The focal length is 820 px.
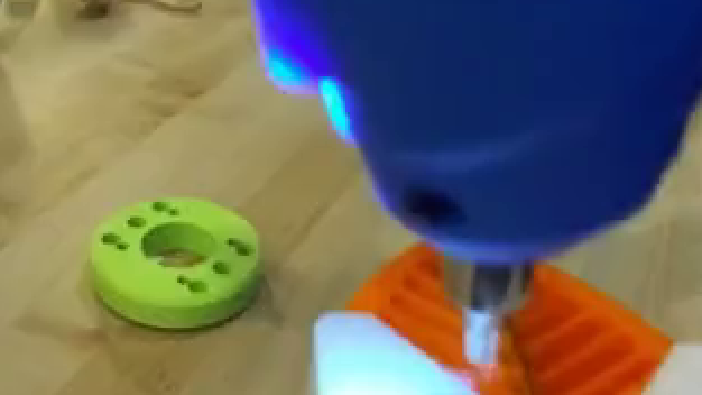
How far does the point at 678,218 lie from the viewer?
54.0cm

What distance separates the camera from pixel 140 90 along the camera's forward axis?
1.914 ft

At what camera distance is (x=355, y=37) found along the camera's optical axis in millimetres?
73

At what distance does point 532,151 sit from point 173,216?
0.375 metres

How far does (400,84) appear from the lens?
7.4cm

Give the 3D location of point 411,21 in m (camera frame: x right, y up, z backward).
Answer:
(0.005, 0.015, -0.069)

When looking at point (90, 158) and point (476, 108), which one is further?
point (90, 158)

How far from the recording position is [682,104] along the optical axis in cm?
7.7

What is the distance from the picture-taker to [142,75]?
0.604 m

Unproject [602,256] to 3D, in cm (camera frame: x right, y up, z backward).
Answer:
(14.6, -3.5, -49.3)

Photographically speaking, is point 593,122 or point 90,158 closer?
point 593,122

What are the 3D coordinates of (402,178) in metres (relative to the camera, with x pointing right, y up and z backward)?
(0.005, 0.002, -0.084)

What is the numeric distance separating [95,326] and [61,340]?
0.68 inches

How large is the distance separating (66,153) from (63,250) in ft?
0.321

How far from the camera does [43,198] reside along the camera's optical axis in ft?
1.522

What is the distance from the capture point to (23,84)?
571 mm

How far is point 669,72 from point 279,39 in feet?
0.115

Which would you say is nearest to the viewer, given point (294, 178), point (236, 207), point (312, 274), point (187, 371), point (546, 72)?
point (546, 72)

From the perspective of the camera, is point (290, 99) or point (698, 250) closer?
point (698, 250)

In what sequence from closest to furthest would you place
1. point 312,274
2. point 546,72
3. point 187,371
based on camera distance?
point 546,72, point 187,371, point 312,274

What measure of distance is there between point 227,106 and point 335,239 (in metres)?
0.163

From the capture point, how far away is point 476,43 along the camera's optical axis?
0.226 feet

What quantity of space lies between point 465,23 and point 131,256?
1.165 feet
